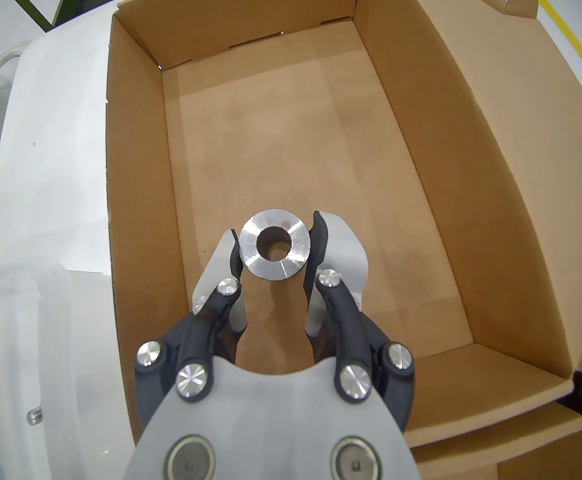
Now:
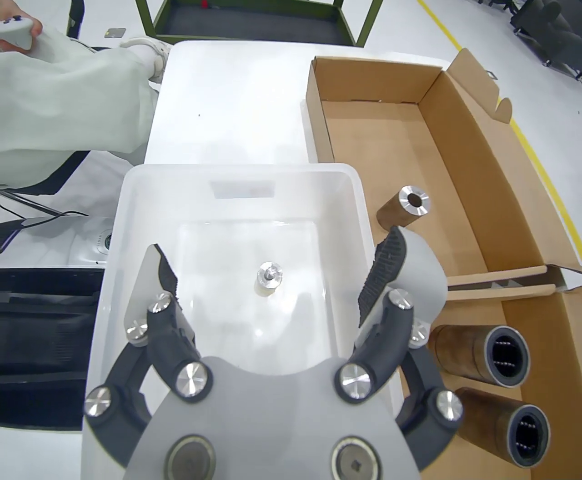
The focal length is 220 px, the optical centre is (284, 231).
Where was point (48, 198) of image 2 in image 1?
hidden
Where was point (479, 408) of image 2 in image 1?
out of view
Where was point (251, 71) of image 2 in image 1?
[99, 50]
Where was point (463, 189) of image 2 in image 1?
[428, 175]
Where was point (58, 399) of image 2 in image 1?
hidden
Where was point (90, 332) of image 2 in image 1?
hidden
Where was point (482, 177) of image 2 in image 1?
[456, 153]
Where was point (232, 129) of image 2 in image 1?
[67, 153]
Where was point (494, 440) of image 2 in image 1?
out of view
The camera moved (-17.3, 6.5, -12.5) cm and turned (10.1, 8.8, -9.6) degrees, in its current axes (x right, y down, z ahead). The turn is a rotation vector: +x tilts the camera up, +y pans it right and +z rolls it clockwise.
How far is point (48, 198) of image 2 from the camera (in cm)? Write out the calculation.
Match in image 1: hidden, so can't triangulate
Depth by eye ≈ 85.7 cm
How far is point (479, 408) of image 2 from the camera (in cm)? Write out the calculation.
Match in image 1: out of view, so can't triangulate
Depth by eye ≈ 18.0 cm
